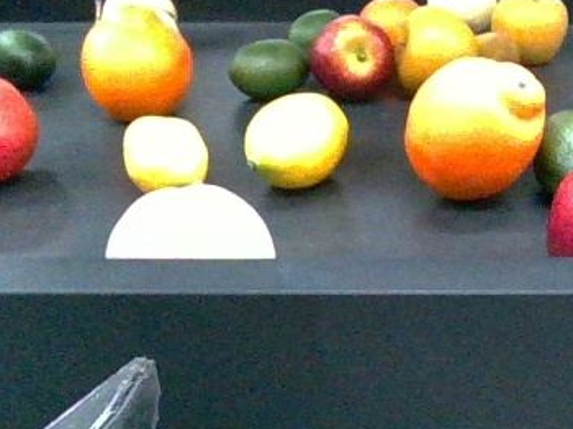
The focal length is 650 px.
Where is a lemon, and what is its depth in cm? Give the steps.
Position in the image: (297, 136)
Edge pixels: (265, 106), (331, 172)
Apparent span = sqrt((331 - 265)**2 + (172 - 106)**2) = 93 px
Real span ~ 6.9 cm
Depth = focal length * real span / apparent span = 650 * 6.9 / 93 = 48.2 cm
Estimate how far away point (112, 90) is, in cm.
57.5
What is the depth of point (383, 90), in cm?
64.8
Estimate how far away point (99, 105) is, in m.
0.63
